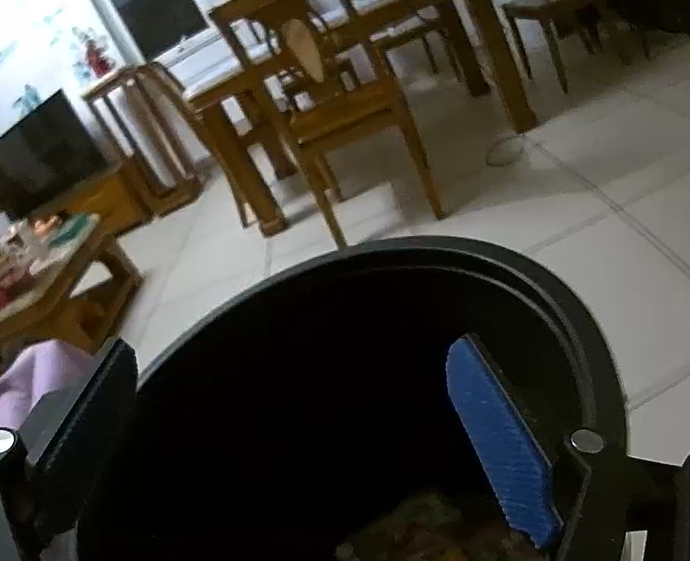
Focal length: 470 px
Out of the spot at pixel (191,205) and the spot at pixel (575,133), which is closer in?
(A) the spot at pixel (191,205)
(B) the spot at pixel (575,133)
B

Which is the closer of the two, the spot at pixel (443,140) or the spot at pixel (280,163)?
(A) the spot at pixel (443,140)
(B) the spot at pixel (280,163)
A

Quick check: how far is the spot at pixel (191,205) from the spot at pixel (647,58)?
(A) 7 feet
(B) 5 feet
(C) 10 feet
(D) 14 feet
C

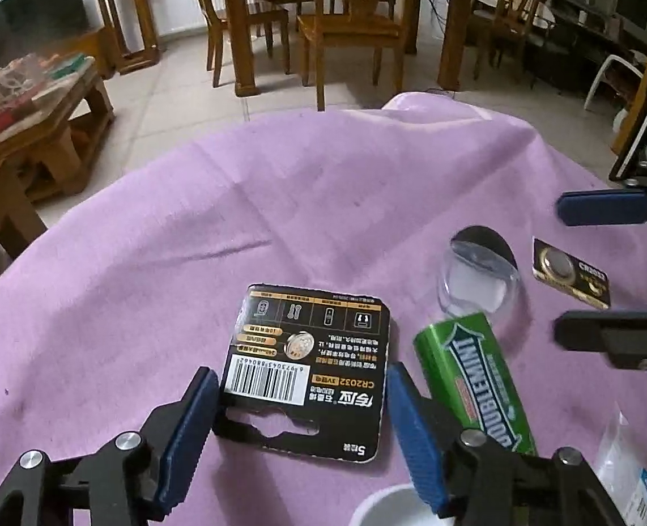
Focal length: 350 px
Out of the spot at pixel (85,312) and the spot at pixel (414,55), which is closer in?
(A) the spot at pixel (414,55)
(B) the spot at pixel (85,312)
B

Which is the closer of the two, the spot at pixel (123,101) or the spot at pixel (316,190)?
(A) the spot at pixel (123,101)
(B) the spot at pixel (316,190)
B

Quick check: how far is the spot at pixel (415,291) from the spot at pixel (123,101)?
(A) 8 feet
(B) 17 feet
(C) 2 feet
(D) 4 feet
A

